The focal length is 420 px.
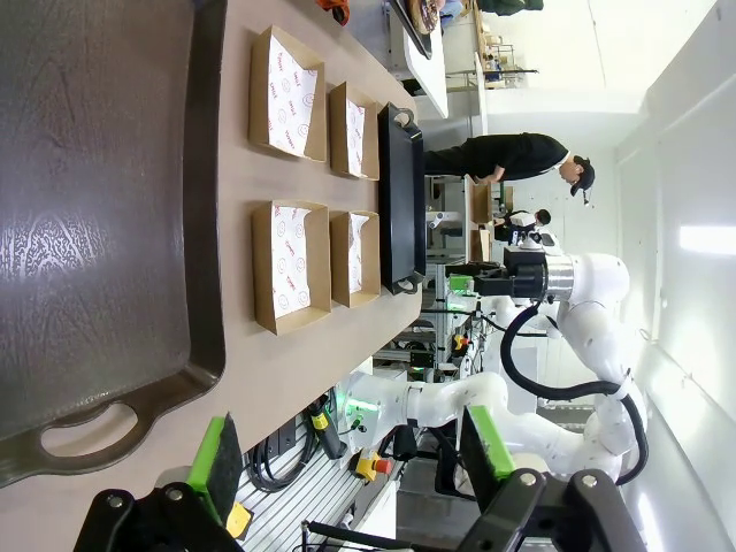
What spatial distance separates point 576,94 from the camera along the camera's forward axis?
3054 mm

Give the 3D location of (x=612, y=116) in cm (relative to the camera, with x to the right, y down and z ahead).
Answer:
(212.2, -142.6, 296.8)

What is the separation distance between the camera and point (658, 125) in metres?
2.585

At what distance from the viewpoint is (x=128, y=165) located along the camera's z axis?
272 millimetres

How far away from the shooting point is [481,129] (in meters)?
3.383

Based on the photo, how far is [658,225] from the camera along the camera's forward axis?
288.2 cm

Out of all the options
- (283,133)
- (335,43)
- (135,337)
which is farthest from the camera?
(335,43)

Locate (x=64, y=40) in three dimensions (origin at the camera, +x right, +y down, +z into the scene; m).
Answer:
(-0.209, -0.167, 0.197)

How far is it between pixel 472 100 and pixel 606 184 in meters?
1.622

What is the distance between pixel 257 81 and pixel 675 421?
11.739ft

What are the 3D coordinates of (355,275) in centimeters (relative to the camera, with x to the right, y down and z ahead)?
(-1.8, -1.0, 69.1)

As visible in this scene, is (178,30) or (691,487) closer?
(178,30)

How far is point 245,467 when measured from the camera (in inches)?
24.96

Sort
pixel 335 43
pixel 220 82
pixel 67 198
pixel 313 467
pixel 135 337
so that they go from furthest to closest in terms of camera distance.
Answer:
pixel 313 467 → pixel 335 43 → pixel 220 82 → pixel 135 337 → pixel 67 198

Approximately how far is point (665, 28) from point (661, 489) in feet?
13.215

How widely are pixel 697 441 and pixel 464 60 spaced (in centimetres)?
365.4

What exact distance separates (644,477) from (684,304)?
1740 mm

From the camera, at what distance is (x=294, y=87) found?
49.0 cm

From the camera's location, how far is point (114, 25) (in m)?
0.234

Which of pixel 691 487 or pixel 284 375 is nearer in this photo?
pixel 284 375

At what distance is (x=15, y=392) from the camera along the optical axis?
18.6 centimetres

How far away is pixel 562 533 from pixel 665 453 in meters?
3.799

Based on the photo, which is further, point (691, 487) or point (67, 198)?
point (691, 487)
